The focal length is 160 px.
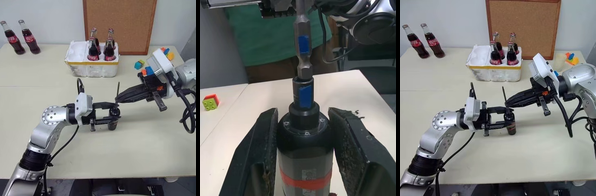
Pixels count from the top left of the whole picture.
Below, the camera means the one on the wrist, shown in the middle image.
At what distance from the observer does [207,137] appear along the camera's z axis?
1.152 feet

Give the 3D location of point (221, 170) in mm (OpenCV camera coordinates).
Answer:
(-130, 123, 266)

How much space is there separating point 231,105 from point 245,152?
446 mm

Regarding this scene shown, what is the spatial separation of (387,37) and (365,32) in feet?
0.123

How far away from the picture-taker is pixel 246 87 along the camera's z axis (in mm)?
583

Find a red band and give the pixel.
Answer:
(305, 184)

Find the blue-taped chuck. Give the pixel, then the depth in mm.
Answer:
[303, 92], 74 mm

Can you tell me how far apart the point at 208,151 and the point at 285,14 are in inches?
11.37

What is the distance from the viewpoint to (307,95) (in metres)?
0.075

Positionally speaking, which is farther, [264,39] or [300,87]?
[264,39]

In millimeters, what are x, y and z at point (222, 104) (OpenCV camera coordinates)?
(-235, 20, 489)

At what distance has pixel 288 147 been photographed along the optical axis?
0.078 m

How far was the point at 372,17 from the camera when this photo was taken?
0.248 metres

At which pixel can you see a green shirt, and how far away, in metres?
[261,45], 0.618 metres

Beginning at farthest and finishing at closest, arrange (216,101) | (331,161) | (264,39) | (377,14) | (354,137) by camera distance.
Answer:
1. (264,39)
2. (216,101)
3. (377,14)
4. (331,161)
5. (354,137)

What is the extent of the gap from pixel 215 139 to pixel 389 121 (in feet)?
1.185

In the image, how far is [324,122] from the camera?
85 millimetres

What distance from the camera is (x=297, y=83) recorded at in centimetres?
7.3

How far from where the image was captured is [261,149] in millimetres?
61

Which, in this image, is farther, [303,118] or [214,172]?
[214,172]
